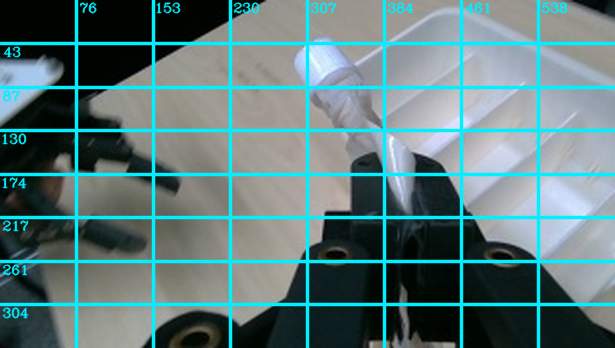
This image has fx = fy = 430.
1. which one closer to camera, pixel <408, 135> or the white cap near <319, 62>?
the white cap near <319, 62>
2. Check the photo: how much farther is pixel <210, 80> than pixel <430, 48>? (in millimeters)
162 mm
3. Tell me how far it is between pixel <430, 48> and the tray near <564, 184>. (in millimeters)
160 mm
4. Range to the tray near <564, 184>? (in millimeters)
328 mm
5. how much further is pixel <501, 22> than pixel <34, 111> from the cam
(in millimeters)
150 mm
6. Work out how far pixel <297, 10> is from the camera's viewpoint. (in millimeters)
571 mm
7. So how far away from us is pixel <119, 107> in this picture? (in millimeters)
538 mm
